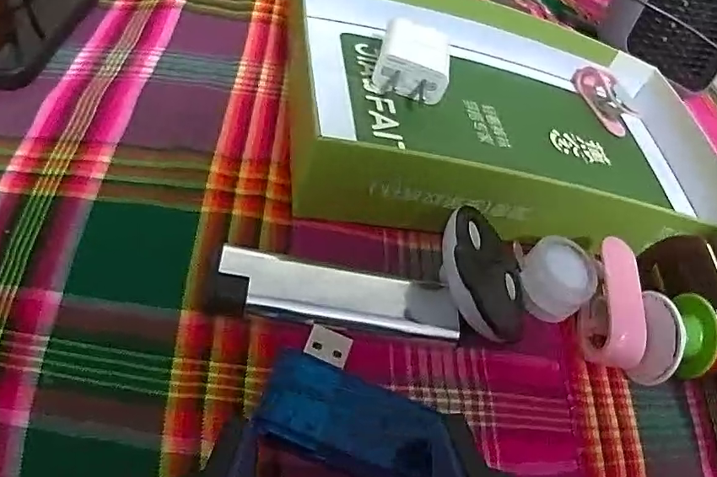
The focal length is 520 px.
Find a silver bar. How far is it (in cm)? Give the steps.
Location: (288, 287)
Opposite edges: (247, 280), (459, 320)
Apparent size = √((459 − 247)² + (320 − 280)²) = 216 px
Actual size ≈ 6.5 cm
Depth = focal length × actual size ÷ apparent size = 520 × 6.5 ÷ 216 = 15.6 cm
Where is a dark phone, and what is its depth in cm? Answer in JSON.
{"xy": [2, 36], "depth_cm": 17.7}
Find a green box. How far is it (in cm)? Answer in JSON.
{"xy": [512, 142], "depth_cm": 22.7}
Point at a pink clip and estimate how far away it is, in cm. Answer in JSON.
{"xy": [611, 325], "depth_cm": 15.9}
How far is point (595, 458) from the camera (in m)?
0.152
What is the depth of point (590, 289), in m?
0.167
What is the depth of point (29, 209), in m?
0.147
